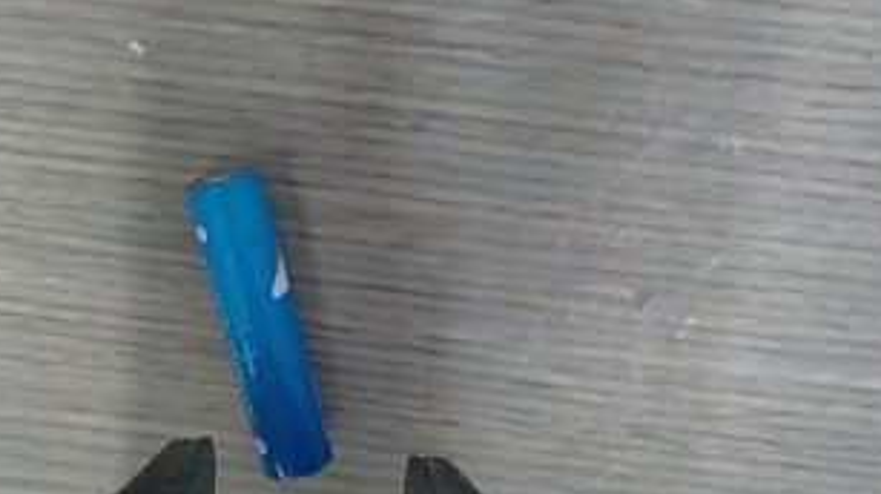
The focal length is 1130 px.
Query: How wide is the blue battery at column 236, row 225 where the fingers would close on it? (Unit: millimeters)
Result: Approximately 10 millimeters.
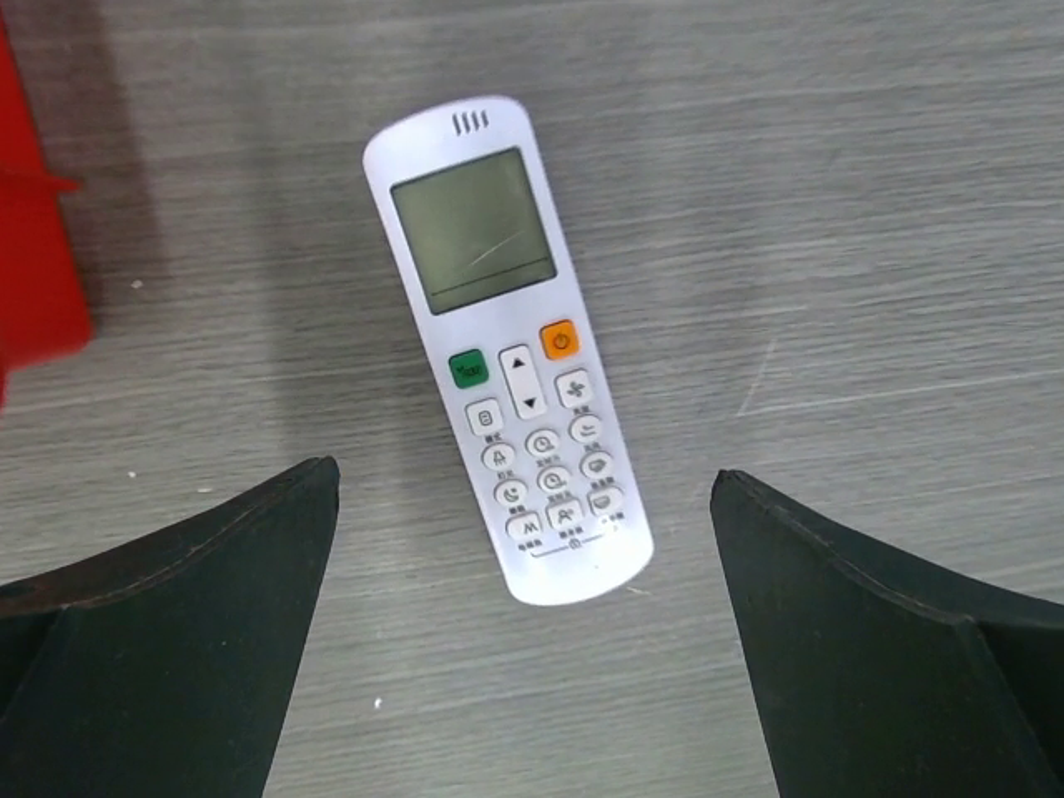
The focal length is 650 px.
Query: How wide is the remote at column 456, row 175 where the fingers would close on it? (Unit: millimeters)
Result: Approximately 45 millimeters.
